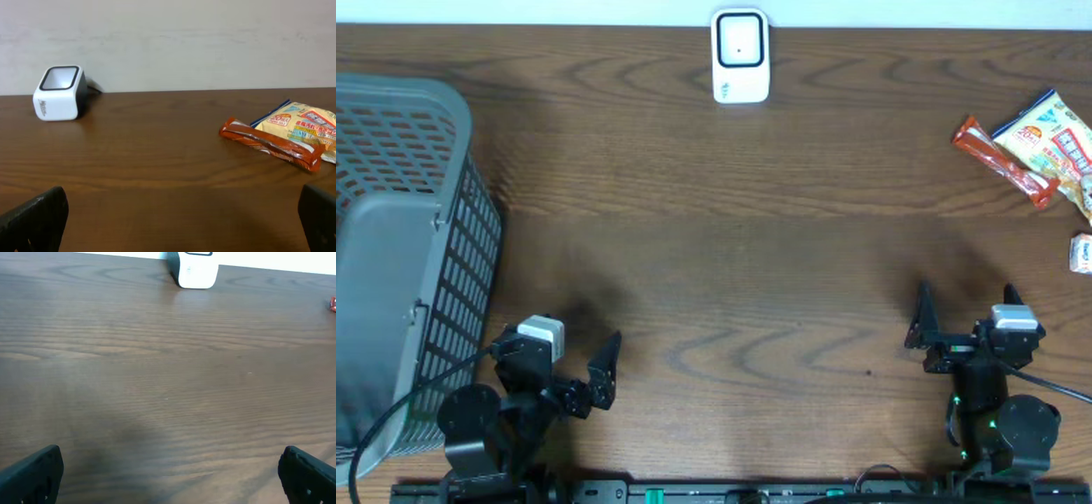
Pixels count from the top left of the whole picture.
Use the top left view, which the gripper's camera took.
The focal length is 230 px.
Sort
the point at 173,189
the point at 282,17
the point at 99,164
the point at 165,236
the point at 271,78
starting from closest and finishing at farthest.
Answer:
the point at 165,236, the point at 173,189, the point at 99,164, the point at 282,17, the point at 271,78

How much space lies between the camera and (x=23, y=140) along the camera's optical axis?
16.90 inches

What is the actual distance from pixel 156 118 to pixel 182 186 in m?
0.195

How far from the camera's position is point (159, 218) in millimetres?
273

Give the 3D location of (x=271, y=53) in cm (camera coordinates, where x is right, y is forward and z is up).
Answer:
(25.6, 54.8, 18.2)

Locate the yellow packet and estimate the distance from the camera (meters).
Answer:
(305,122), 0.359 meters

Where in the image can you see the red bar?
(271, 146)

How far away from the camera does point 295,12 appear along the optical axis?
1.651 ft

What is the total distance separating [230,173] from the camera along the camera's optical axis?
327 mm

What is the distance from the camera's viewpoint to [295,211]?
266mm

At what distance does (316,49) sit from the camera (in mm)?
541

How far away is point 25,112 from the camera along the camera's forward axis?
525mm

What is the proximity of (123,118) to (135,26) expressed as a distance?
0.723 ft

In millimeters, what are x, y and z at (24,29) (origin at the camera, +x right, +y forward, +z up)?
(-332, 538, 223)

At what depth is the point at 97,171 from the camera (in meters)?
0.348

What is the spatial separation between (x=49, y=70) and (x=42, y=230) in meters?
0.516

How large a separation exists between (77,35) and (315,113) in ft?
1.727

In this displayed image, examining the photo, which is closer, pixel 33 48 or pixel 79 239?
pixel 79 239

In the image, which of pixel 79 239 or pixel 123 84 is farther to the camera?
pixel 123 84
